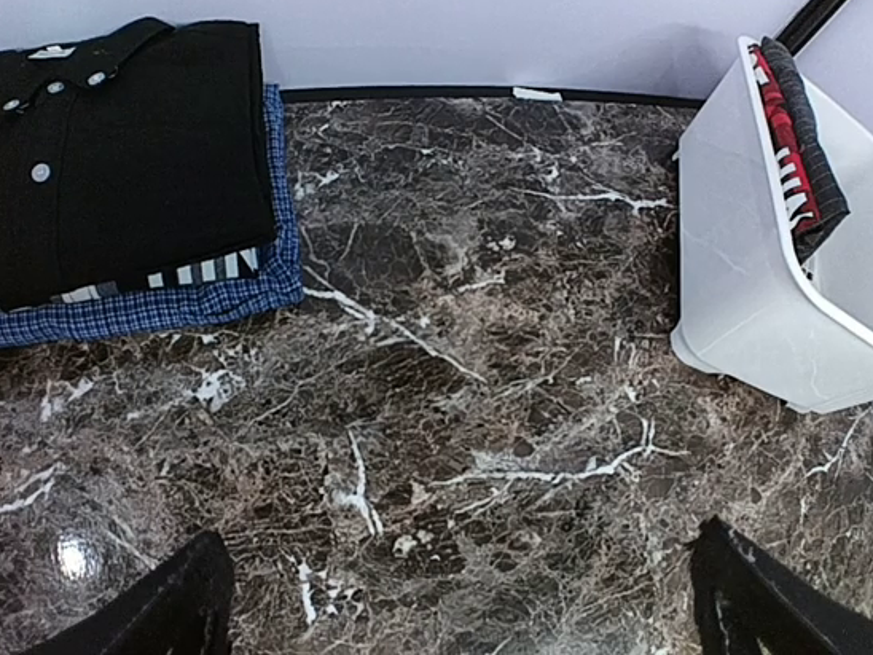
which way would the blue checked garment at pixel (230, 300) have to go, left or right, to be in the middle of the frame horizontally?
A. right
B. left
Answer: A.
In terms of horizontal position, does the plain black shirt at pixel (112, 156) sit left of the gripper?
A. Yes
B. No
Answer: A.
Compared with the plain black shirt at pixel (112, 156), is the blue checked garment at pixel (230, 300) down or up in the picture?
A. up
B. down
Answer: B.
